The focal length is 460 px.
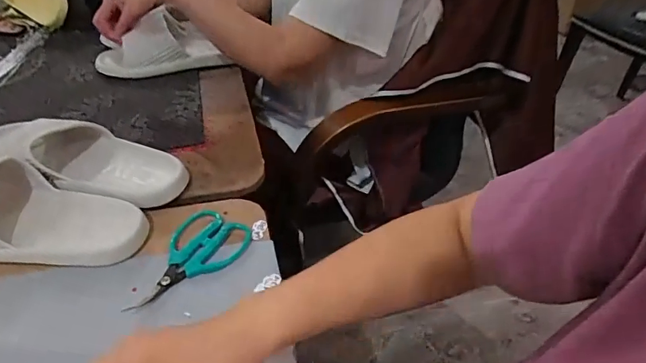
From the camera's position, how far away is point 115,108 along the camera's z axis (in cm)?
73.4

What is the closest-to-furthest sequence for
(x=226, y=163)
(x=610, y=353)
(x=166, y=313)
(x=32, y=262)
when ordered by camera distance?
1. (x=610, y=353)
2. (x=166, y=313)
3. (x=32, y=262)
4. (x=226, y=163)

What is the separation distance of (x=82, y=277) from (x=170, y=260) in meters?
0.091

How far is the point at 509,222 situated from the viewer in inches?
11.71

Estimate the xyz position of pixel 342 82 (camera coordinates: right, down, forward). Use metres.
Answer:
(0.037, -0.190, 0.876)

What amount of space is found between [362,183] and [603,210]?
76.1 cm

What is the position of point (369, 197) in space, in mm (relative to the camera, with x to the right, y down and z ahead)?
(103, 36, 1029)

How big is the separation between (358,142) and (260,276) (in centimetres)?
46.1

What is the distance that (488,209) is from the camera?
32.0 cm

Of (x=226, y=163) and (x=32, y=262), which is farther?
(x=226, y=163)

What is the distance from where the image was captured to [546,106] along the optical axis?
1156 mm

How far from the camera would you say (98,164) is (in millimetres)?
580

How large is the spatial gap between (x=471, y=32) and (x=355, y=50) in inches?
9.94

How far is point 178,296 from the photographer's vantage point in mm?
453

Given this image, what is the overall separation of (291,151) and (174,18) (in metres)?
0.343

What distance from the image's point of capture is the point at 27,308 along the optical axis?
1.461 feet

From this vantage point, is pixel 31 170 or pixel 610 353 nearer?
pixel 610 353

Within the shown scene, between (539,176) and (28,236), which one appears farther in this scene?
(28,236)

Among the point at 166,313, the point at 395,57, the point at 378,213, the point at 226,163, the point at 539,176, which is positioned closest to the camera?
the point at 539,176

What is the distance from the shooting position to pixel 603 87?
7.865ft

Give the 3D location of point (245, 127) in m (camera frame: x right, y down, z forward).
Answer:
(-0.119, -0.083, 0.696)

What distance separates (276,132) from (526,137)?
660 millimetres

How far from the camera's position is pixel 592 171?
0.801 feet
